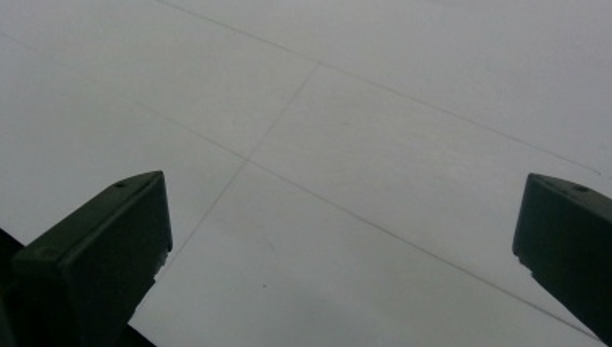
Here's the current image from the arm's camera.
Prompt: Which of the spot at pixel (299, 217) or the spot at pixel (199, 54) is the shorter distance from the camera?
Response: spot at pixel (299, 217)

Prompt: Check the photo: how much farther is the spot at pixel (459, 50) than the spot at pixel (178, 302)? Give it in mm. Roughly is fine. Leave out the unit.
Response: 68

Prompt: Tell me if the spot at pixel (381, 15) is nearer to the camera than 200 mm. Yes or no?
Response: No

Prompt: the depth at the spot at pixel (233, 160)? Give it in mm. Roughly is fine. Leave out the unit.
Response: 222

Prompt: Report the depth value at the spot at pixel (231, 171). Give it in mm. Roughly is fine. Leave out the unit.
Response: 218

